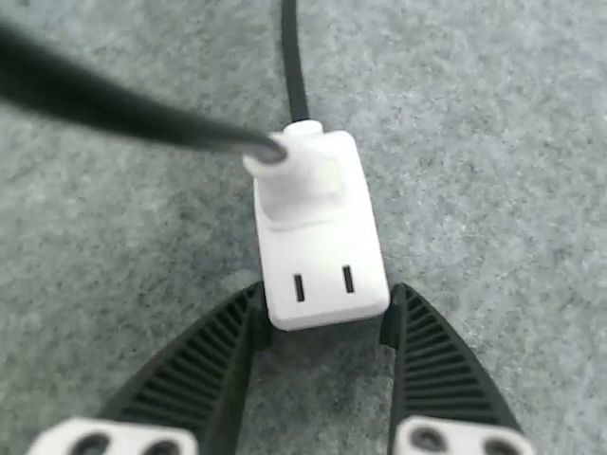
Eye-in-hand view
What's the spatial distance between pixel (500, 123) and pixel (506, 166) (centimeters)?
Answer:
Approximately 1.6 cm.
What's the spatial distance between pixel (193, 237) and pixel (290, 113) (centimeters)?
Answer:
Approximately 5.1 cm.
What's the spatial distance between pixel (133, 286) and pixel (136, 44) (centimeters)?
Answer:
Approximately 7.7 cm.
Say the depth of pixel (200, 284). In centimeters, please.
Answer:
Approximately 12.2 cm.
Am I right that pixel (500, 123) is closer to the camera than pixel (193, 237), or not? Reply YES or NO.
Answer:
NO.
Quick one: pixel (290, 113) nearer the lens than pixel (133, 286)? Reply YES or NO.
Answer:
NO.
